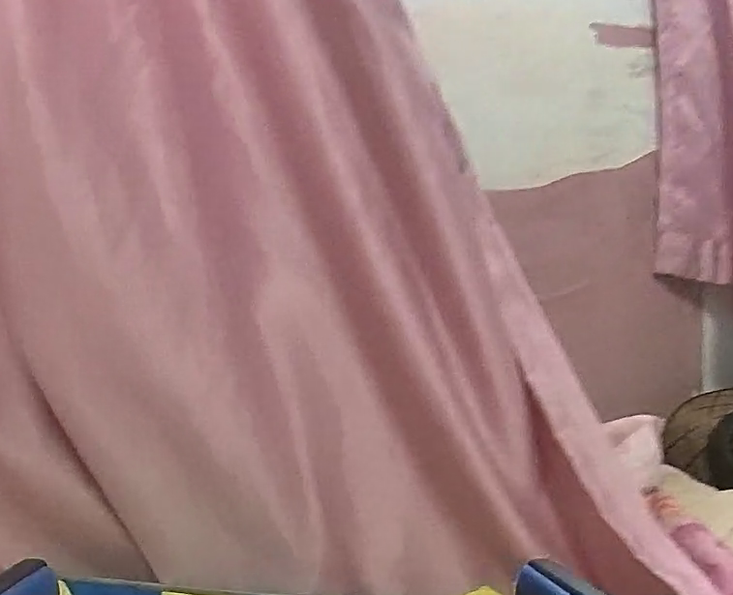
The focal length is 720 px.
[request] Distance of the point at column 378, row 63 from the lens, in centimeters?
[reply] Somewhere near 37.2 cm.
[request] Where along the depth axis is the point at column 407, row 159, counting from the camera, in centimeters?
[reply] 37.8 cm from the camera.
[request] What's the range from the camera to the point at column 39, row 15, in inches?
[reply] Close to 14.6 in.
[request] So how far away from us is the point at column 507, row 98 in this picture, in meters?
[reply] Roughly 0.594 m from the viewpoint.
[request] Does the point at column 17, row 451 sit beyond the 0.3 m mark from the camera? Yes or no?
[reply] yes
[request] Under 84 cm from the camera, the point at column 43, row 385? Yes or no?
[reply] yes
